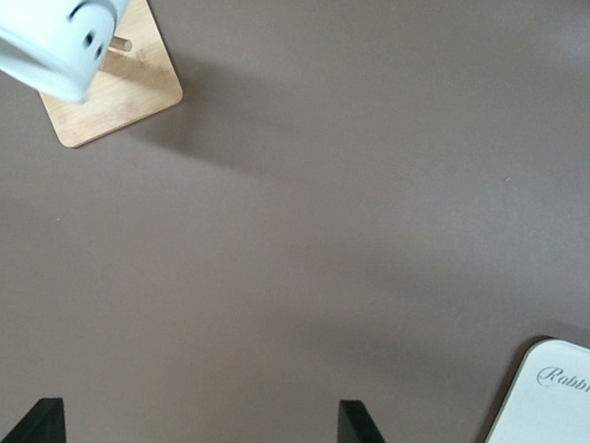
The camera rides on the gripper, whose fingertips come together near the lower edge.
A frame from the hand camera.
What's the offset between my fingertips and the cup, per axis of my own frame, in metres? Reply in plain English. Measured from the fingertips in the gripper frame, the cup lies 0.094 meters to the left, 0.182 meters up and 0.107 meters forward.
